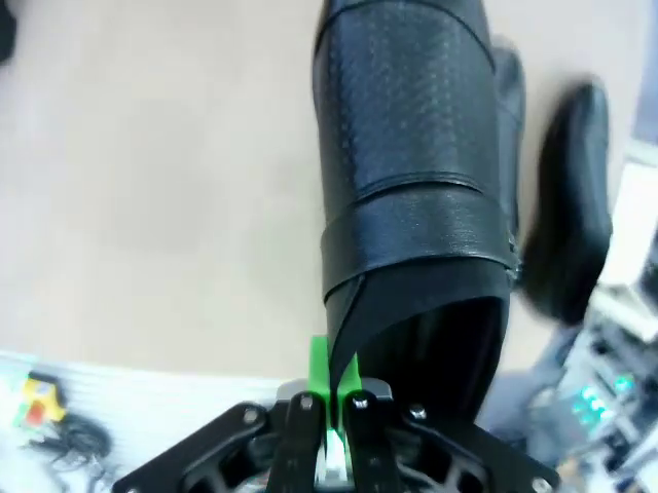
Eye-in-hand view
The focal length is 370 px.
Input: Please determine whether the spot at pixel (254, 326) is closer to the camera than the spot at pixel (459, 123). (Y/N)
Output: N
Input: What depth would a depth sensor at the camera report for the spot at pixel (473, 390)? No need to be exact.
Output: It's roughly 127mm from the lens.
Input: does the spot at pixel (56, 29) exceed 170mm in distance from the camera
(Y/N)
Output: Y
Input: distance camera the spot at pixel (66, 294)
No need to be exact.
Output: Its depth is about 341mm.
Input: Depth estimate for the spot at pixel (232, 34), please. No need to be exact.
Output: 250mm or so.
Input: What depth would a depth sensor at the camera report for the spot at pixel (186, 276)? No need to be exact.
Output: It's 349mm away.
